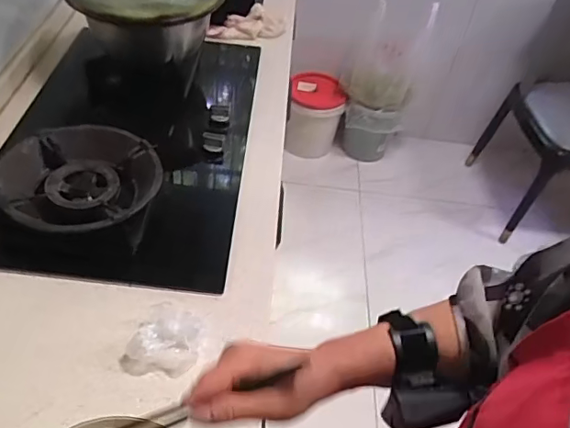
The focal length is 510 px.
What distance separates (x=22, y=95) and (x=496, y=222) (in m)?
1.433

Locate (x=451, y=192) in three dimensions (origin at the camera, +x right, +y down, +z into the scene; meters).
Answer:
(0.574, -0.070, 1.844)

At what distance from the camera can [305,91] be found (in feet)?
6.180

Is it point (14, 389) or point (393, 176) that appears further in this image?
point (393, 176)

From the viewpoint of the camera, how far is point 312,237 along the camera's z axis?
171.7 cm

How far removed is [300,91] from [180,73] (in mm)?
896

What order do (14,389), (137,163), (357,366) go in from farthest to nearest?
1. (137,163)
2. (14,389)
3. (357,366)

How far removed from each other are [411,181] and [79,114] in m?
1.209

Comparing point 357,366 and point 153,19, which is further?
point 153,19

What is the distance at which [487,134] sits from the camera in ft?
5.933

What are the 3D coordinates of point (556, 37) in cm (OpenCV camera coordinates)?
(70.0, -45.1, 143.1)

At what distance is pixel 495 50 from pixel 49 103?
126.1 cm

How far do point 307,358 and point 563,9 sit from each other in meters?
1.339

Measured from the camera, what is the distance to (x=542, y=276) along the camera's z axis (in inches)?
15.75

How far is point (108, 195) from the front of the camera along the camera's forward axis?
31.55 inches

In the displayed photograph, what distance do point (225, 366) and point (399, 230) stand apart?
4.835 feet

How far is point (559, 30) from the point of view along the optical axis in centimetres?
141.8

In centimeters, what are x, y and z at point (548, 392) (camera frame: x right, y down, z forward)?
(13.2, 9.0, 26.1)

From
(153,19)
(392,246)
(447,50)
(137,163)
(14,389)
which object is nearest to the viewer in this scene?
(14,389)

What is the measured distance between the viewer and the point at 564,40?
4.730ft

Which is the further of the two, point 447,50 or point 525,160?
point 525,160

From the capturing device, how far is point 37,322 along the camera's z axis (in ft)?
2.263

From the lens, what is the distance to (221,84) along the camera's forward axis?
288.9 centimetres
